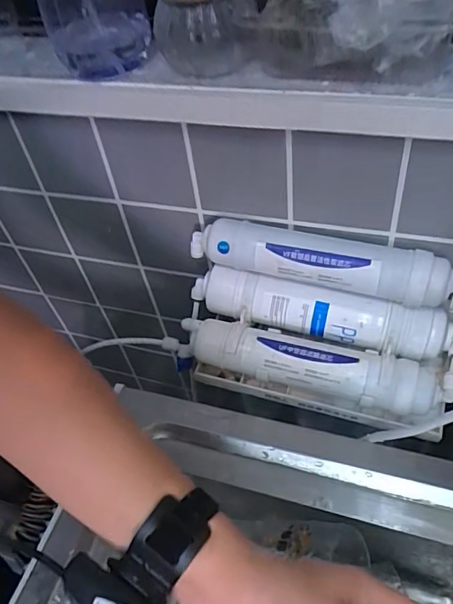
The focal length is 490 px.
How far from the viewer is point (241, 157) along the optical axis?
0.485m

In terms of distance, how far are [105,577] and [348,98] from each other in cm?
37.4

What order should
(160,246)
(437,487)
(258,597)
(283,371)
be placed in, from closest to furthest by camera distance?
(258,597) → (437,487) → (283,371) → (160,246)

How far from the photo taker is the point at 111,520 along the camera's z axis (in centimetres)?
29.5

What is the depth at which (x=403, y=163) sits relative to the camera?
0.421 metres

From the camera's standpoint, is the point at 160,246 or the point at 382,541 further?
the point at 160,246

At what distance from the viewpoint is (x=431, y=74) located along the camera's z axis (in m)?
0.373

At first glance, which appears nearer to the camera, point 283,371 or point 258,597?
point 258,597

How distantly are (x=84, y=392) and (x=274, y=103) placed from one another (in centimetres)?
26.9

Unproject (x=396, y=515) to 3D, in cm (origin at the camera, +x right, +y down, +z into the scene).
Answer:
(14.2, 17.8, 39.4)

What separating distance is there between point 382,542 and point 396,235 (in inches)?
11.10

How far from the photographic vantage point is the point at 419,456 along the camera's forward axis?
42.1cm

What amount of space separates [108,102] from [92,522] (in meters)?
0.341

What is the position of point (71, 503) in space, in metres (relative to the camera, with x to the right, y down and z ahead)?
(-0.100, 0.131, 0.312)

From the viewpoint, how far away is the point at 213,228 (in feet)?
1.654

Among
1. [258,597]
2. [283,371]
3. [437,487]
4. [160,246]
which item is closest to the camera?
[258,597]

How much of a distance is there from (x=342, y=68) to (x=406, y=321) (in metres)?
0.230

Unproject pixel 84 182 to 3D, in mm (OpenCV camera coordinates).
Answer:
(-161, -134, 559)

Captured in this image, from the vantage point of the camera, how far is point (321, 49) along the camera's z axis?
38.9 centimetres

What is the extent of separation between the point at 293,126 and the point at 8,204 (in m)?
0.411

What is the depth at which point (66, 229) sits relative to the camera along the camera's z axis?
0.637 m

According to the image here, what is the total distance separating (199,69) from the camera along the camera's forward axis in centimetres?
42.7

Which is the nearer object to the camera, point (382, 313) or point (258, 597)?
point (258, 597)
